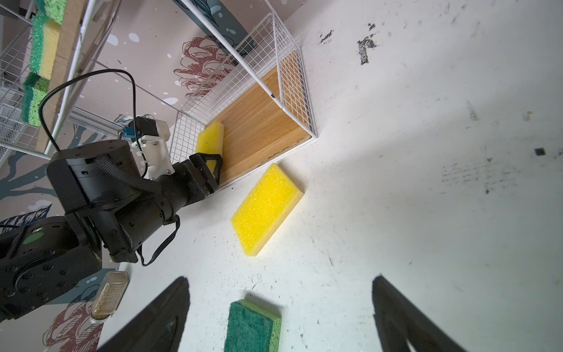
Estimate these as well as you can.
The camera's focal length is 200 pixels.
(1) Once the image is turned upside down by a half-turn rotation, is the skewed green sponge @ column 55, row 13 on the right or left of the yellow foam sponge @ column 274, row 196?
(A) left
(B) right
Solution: (B) right
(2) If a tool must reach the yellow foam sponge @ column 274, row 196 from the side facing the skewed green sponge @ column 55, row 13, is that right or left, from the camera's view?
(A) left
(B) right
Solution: (A) left
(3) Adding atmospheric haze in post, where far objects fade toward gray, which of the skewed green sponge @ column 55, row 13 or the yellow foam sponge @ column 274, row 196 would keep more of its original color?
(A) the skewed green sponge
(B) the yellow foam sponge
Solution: (A) the skewed green sponge
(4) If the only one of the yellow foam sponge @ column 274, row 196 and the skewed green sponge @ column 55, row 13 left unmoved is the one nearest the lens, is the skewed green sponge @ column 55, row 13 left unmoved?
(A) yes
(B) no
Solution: (A) yes
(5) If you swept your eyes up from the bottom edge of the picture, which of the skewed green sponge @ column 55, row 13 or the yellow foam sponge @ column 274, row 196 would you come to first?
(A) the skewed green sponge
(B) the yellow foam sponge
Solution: (B) the yellow foam sponge
